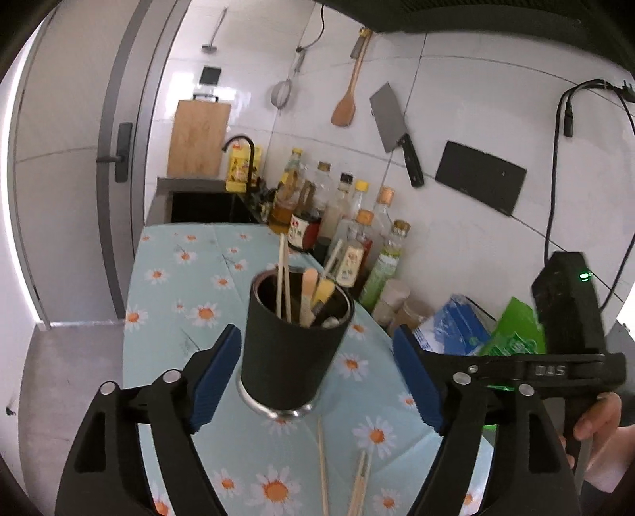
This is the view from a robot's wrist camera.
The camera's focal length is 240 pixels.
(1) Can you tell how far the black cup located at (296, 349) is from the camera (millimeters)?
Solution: Depth: 212 millimeters.
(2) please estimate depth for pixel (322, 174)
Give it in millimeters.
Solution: 635 millimeters or so.
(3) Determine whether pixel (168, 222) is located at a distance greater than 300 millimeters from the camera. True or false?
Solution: true
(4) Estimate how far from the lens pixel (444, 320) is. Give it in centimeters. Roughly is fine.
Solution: I'd estimate 39 centimeters.
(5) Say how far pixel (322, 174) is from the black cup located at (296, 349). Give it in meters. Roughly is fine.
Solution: ~0.53 meters
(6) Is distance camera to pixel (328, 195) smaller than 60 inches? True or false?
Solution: true
